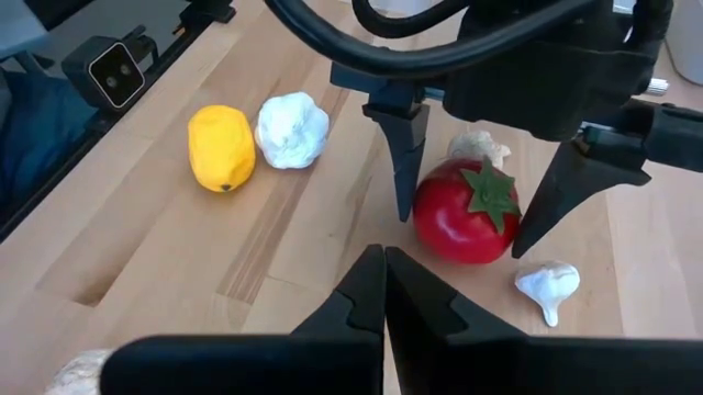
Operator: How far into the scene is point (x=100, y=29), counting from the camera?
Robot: 181.5 cm
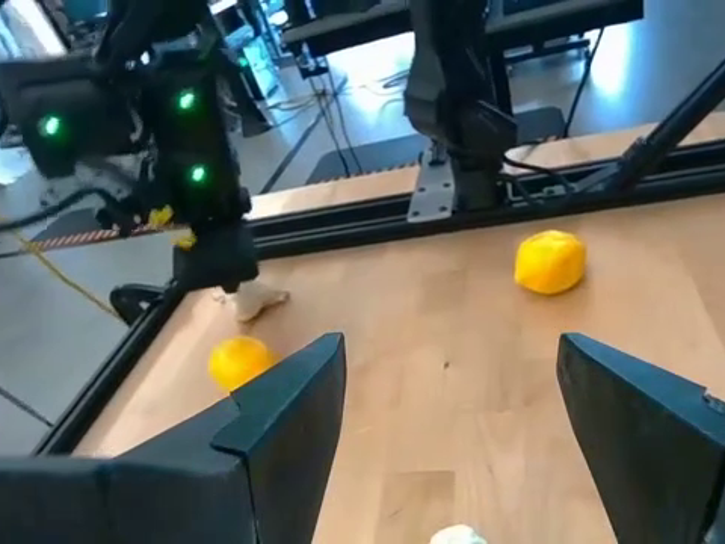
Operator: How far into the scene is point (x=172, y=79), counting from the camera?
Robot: 35.5 cm
